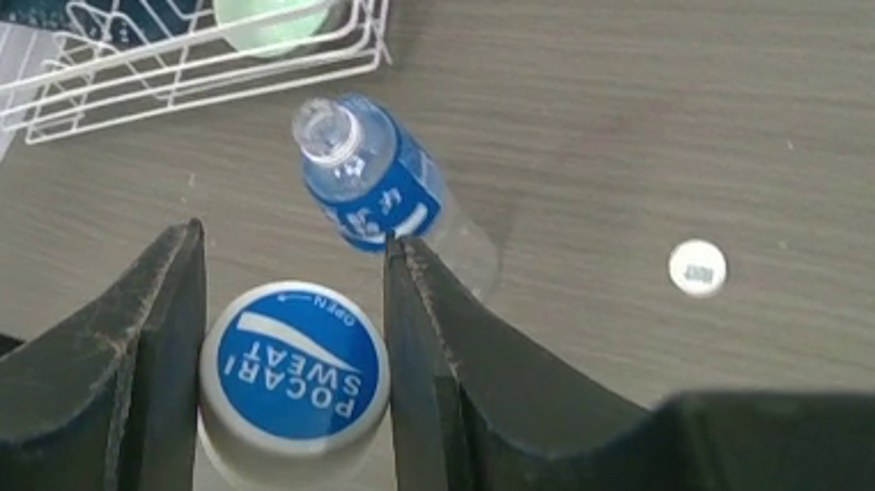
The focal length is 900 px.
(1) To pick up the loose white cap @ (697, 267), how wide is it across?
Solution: 3.1 cm.
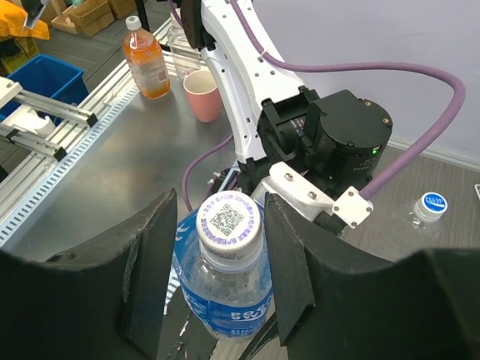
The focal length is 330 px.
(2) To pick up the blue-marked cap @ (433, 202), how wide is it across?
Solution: 3.8 cm.
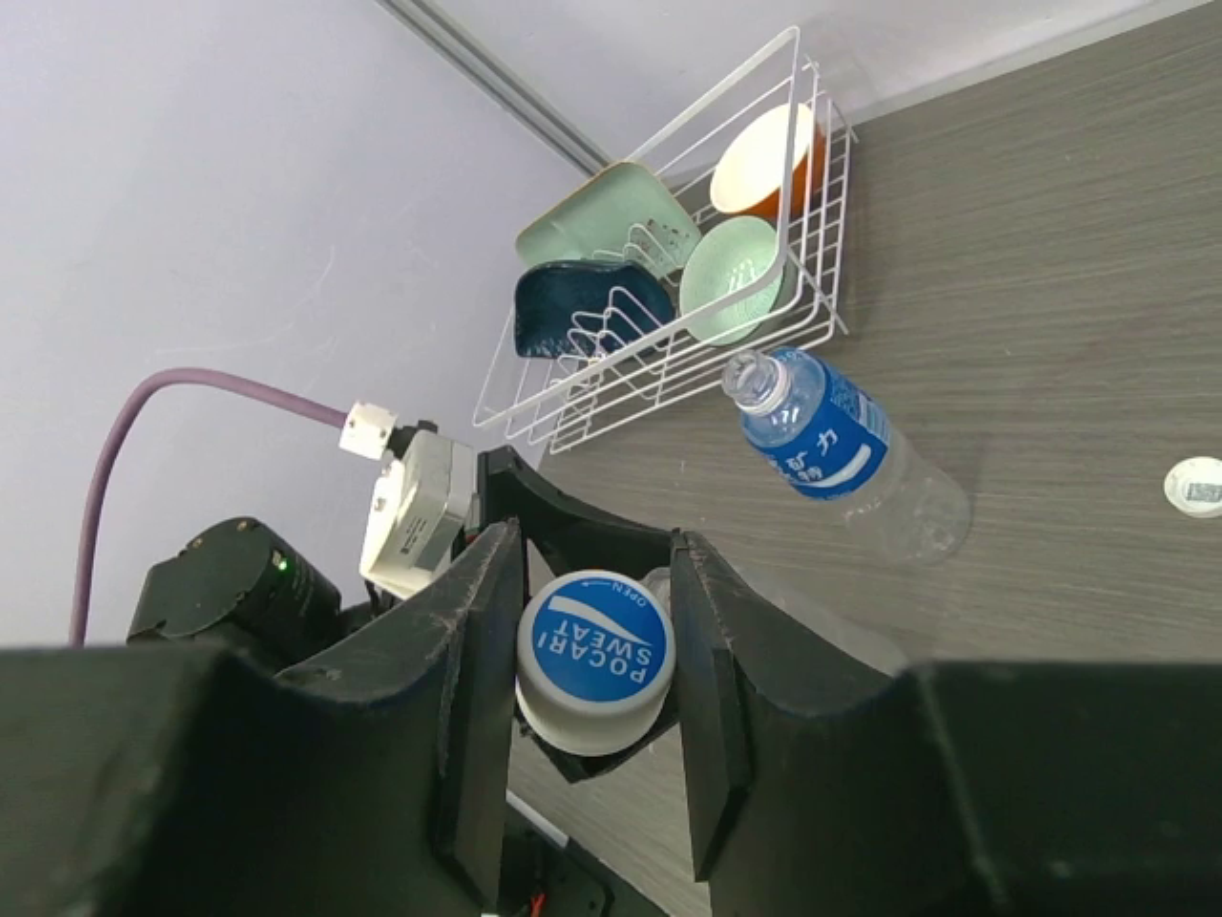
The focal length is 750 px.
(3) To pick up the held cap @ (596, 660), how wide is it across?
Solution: 2.7 cm.
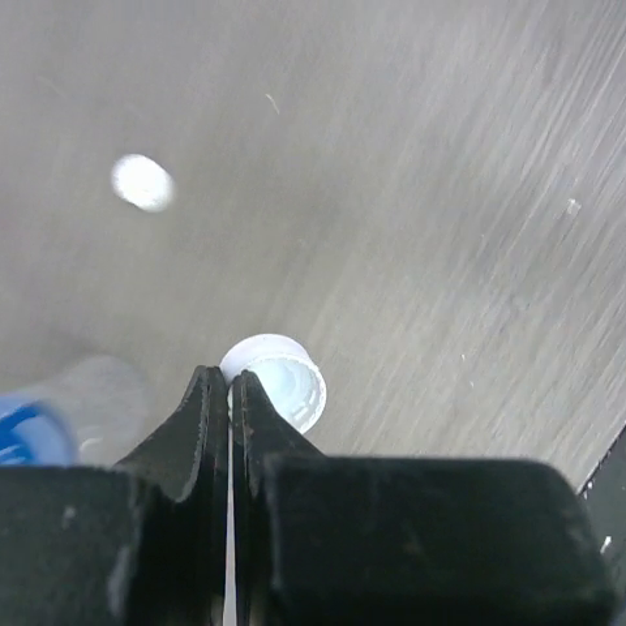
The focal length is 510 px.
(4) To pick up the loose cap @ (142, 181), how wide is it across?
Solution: 3.1 cm.
